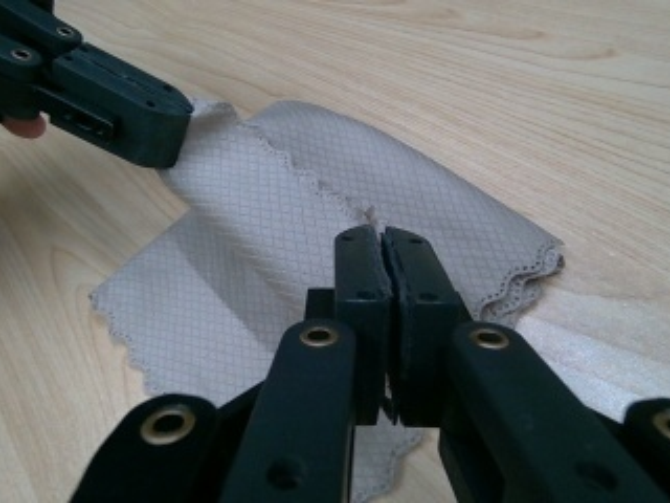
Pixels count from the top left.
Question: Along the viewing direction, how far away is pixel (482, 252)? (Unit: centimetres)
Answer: 12.8 centimetres.

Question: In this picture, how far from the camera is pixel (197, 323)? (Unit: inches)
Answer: 6.6 inches.

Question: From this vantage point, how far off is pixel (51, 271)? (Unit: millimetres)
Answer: 200 millimetres.

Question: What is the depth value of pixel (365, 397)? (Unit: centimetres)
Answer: 7.7 centimetres.

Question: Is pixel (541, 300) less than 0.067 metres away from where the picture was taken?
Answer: No.

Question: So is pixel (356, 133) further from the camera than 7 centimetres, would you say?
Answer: Yes.

